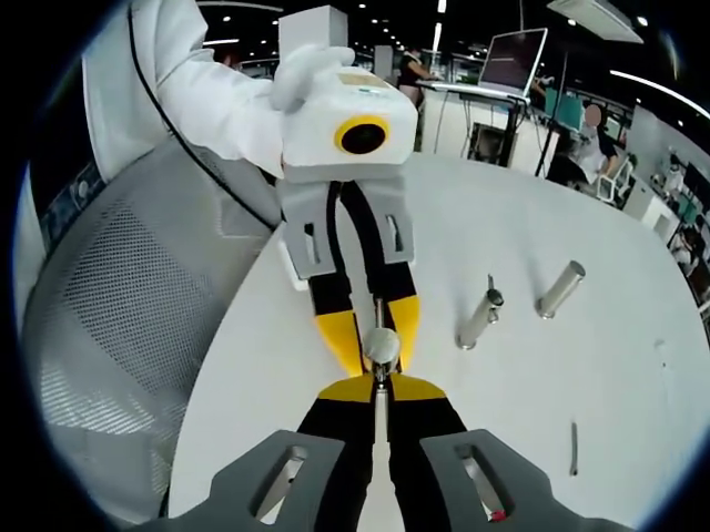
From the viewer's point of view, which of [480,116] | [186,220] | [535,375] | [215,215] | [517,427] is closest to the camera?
[517,427]

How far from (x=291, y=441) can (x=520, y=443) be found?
0.168 m

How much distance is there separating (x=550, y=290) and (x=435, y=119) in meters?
1.946

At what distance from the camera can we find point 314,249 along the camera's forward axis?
0.423ft

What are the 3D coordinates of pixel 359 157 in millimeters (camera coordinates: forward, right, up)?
(117, -5, 61)

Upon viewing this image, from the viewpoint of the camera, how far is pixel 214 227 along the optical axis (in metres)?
0.226

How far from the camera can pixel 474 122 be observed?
1473 millimetres

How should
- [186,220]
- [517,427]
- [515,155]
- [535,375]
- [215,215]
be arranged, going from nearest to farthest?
[517,427] < [535,375] < [186,220] < [215,215] < [515,155]

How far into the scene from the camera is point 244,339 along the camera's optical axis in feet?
0.576

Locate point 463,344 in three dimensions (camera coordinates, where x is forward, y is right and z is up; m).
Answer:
(0.168, 0.073, -0.057)

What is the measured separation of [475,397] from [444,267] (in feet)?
0.427

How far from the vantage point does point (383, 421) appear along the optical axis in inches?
5.40

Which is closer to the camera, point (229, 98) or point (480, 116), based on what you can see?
point (229, 98)

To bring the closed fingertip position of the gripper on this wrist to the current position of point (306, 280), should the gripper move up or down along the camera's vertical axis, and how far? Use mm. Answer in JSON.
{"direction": "up", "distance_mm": 56}

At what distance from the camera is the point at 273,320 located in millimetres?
189

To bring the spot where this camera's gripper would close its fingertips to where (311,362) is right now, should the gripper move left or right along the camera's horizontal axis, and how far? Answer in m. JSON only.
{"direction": "left", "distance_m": 0.048}

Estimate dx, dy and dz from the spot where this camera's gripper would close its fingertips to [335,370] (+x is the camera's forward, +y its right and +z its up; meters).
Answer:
(0.036, -0.029, -0.012)

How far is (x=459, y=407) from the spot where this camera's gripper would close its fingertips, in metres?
0.072

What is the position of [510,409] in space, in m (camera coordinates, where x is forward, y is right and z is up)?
(0.132, 0.107, -0.105)

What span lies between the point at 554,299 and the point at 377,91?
8.56 inches

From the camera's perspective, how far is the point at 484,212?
301 mm

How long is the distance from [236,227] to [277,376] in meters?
0.186

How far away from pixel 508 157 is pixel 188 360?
98.0 centimetres

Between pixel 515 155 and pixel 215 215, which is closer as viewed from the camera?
pixel 215 215

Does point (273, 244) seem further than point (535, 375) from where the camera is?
Yes

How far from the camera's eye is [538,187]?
38.4 cm

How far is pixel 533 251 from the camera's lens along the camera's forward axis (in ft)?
0.818
